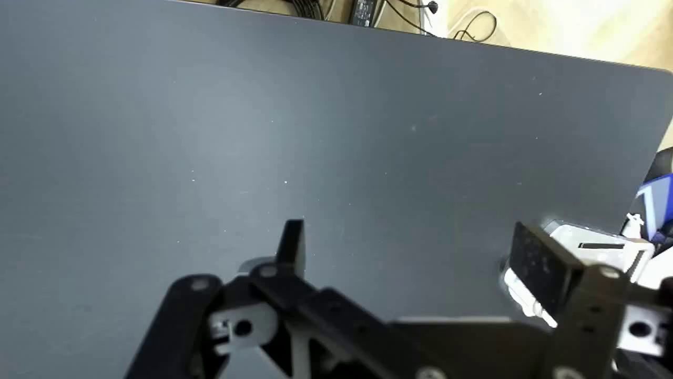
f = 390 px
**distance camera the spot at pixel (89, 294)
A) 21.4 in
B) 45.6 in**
A) 21.4 in

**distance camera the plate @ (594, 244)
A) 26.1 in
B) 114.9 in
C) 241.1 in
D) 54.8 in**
A) 26.1 in

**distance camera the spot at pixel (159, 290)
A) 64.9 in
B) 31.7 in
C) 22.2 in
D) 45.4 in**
C) 22.2 in

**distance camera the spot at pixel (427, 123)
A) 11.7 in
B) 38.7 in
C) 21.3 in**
C) 21.3 in

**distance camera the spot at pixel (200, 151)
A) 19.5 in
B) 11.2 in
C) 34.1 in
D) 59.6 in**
A) 19.5 in

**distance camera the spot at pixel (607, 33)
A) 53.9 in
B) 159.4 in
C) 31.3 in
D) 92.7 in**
A) 53.9 in

